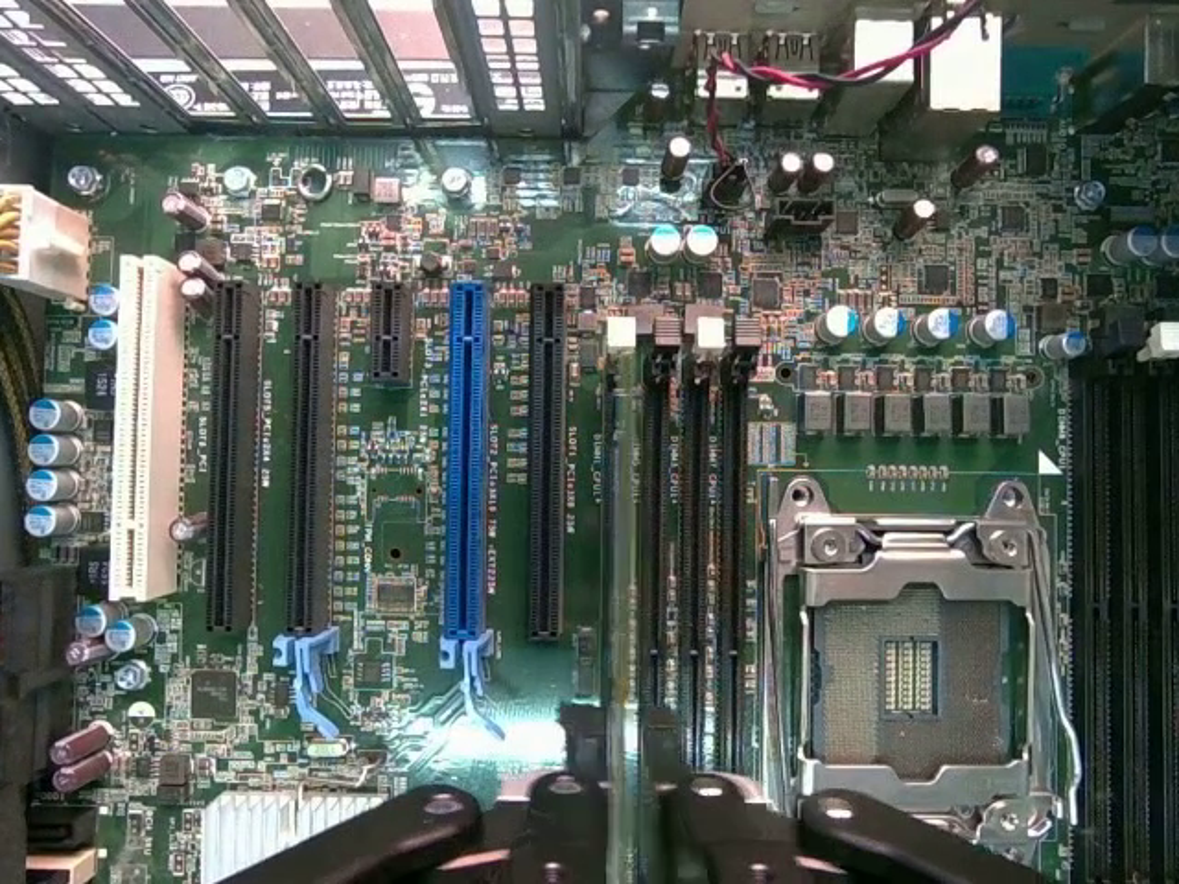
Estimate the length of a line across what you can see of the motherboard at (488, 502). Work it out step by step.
Real span ~ 27.1 cm
Edge pixels: (45, 504), (1072, 500)
Span in pixels = sqrt((1072 - 45)**2 + (504 - 500)**2) = 1027 px
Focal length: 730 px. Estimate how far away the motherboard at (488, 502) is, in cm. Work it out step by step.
Distance = focal length * real span / span in pixels = 730 * 27.1 / 1027 = 19.3 cm
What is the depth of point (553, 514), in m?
0.19
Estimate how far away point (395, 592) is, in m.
0.19
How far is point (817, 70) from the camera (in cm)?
18.0
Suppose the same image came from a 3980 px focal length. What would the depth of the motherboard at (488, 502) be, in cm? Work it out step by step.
Distance = focal length * real span / span in pixels = 3980 * 27.1 / 1027 = 105.0 cm
